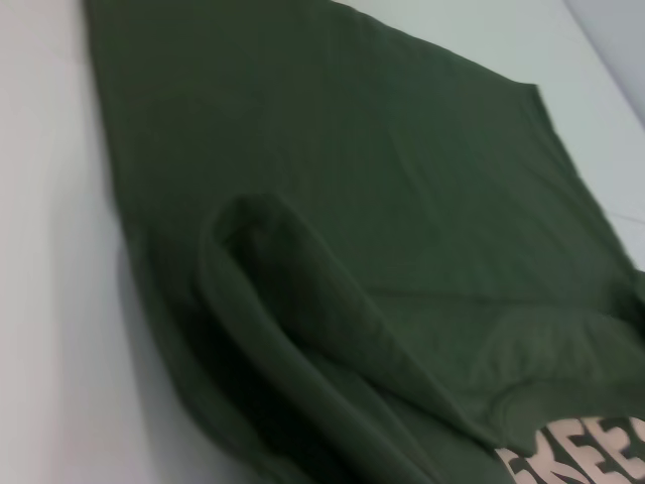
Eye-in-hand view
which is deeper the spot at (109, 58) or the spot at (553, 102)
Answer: the spot at (553, 102)
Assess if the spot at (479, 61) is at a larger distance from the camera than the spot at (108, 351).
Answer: yes
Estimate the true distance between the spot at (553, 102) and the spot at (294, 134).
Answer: about 44.2 centimetres
